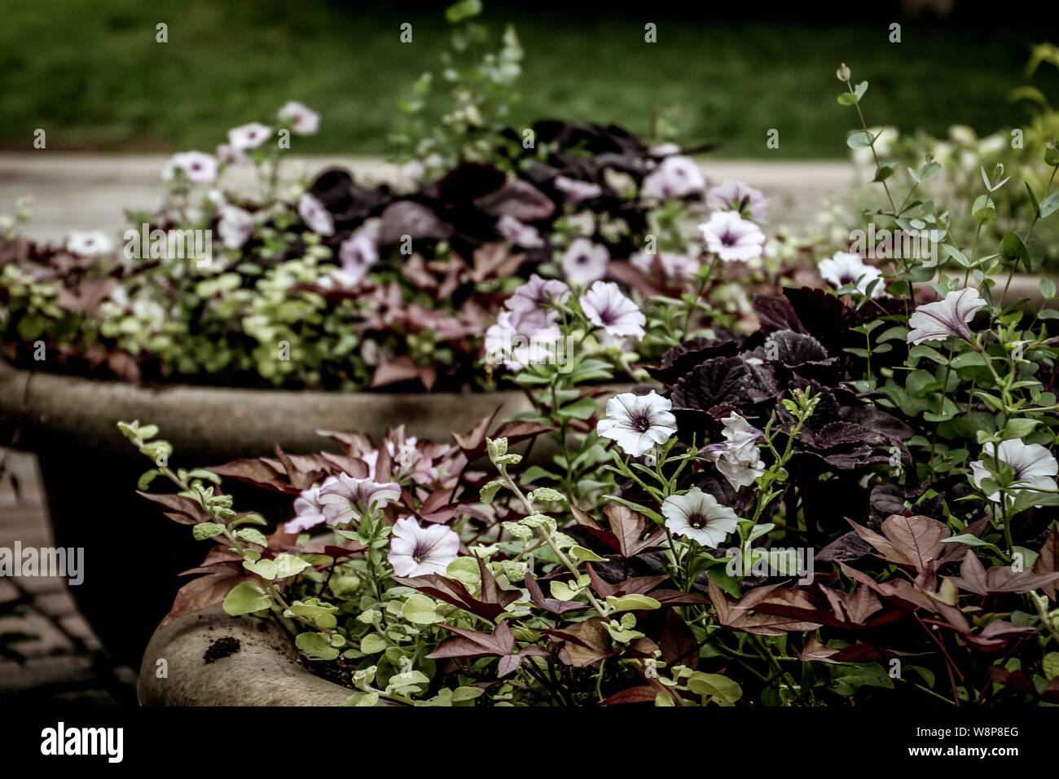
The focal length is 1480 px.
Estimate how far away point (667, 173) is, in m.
1.915
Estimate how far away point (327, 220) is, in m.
2.011
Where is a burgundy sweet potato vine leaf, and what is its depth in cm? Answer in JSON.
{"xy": [486, 647], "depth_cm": 108.3}
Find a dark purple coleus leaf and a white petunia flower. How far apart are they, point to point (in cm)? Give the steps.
Dark purple coleus leaf: at (411, 224), depth ≈ 187.8 cm
White petunia flower: at (355, 498), depth ≈ 118.5 cm
Gap across the image ≈ 29.7 cm
Depth gap = 187.8 − 118.5 = 69.3 cm
Total distance = √(gap across the image² + depth gap²) = √(29.7² + 69.3²) = 75.4 cm
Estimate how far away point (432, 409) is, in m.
1.686
